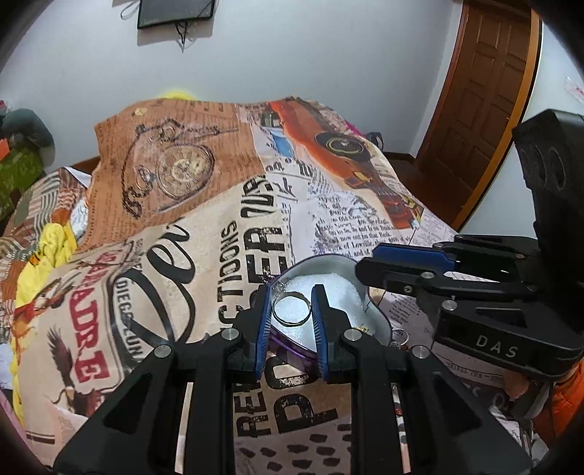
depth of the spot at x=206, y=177 40.7 cm
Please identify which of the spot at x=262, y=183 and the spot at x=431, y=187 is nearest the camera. The spot at x=262, y=183
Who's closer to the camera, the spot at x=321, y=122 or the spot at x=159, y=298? The spot at x=159, y=298
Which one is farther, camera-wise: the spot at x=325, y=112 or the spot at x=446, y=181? The spot at x=446, y=181
